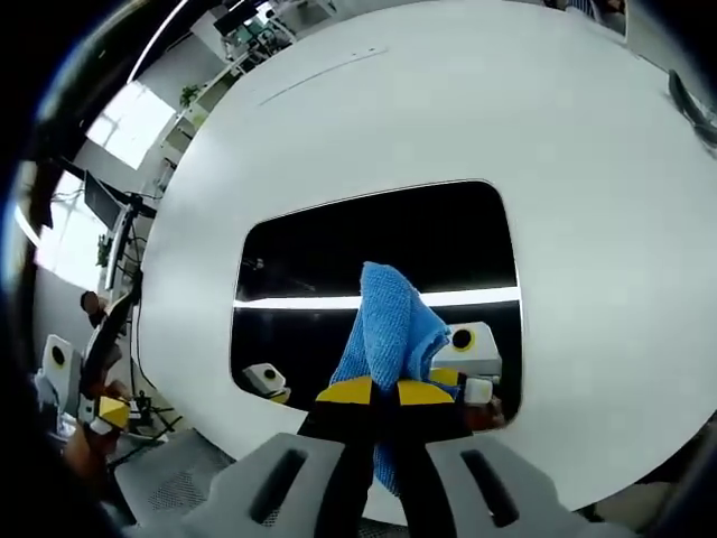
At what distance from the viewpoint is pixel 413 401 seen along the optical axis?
0.081m

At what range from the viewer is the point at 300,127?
253mm

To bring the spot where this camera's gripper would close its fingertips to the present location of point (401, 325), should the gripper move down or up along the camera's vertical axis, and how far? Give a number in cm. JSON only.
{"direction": "up", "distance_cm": 3.0}

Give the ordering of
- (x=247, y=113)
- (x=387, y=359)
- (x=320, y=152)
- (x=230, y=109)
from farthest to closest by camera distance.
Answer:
(x=230, y=109), (x=247, y=113), (x=320, y=152), (x=387, y=359)

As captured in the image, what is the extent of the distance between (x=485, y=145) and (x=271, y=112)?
1.177ft

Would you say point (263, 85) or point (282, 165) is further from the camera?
point (263, 85)

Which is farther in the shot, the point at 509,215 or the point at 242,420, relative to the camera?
the point at 242,420

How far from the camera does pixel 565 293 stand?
0.353 ft

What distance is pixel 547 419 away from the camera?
0.297 ft

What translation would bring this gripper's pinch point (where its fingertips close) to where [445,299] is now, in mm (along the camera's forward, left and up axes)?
(3, -30, 40)

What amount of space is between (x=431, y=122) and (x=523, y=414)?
9.28 inches

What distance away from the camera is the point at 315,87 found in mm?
287

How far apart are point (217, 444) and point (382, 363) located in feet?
0.811

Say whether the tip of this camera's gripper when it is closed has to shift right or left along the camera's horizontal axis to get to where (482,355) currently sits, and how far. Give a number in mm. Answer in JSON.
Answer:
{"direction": "right", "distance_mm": 49}

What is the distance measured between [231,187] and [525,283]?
0.354 meters

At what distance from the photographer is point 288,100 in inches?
12.06

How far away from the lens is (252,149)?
0.287 metres

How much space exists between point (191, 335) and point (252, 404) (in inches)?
5.66

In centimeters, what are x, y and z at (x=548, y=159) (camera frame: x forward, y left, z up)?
(13.0, -13.7, 8.9)

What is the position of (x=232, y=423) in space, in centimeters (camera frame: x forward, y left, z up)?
(16.9, 14.1, -15.1)

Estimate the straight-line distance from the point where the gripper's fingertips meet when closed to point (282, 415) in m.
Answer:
0.104

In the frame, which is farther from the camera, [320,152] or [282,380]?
[320,152]

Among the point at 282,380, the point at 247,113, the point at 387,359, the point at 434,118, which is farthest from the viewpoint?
the point at 247,113

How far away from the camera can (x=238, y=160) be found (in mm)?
296

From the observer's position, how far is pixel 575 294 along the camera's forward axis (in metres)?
0.104

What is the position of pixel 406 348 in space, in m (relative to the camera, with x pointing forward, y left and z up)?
(0.109, -0.016, -0.036)

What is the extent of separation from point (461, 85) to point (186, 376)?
48.2 centimetres
